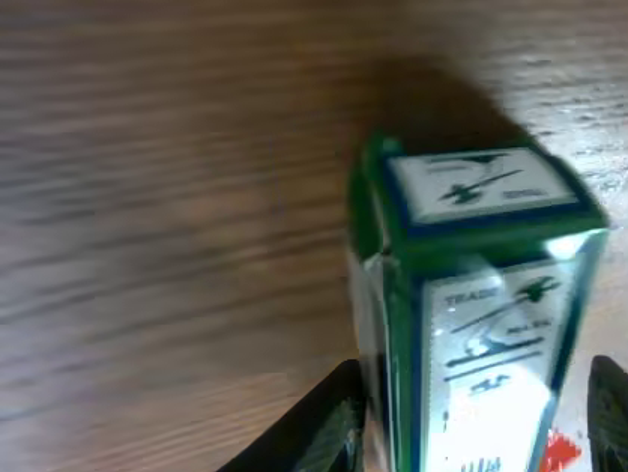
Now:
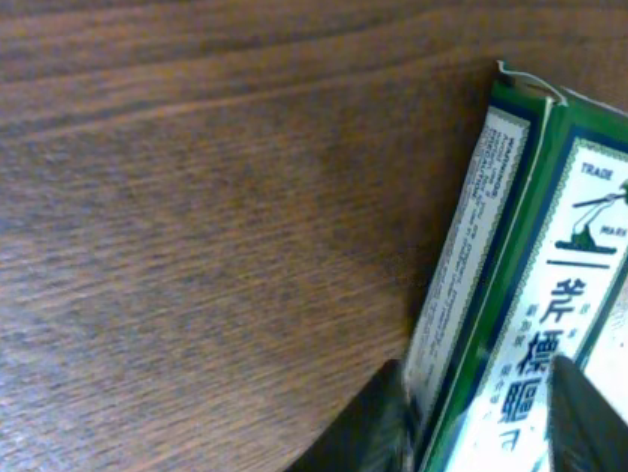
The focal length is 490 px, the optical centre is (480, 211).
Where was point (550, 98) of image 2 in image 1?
moved
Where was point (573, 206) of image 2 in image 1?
moved
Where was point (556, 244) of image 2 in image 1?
moved
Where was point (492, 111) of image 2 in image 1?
moved
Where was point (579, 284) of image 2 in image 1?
moved
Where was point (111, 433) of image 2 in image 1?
out of view
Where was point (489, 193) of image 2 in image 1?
moved
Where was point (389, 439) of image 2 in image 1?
on the gripper
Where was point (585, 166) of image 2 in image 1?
moved
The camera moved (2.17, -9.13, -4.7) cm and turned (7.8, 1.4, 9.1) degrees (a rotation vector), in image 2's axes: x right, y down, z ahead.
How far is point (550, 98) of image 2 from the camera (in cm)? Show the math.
Same point in image 1: it moved, so can't triangulate
Depth ≈ 7.6 cm
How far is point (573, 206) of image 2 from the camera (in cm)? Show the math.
Same point in image 1: it moved, so can't triangulate
Depth ≈ 8.1 cm
